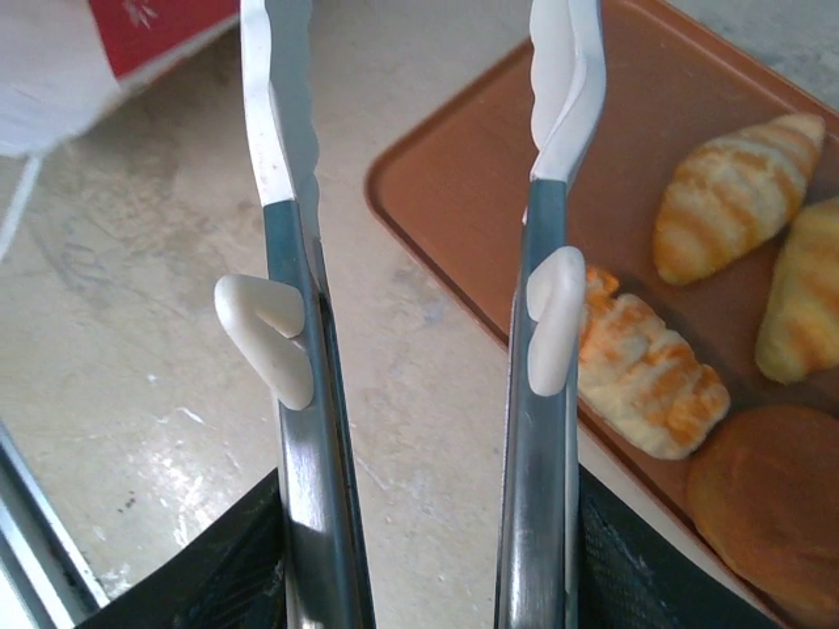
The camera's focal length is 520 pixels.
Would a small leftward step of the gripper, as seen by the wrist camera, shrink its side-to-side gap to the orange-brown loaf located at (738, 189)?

No

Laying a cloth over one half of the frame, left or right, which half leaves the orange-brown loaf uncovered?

Left

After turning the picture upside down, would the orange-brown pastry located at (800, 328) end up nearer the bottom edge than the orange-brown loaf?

No

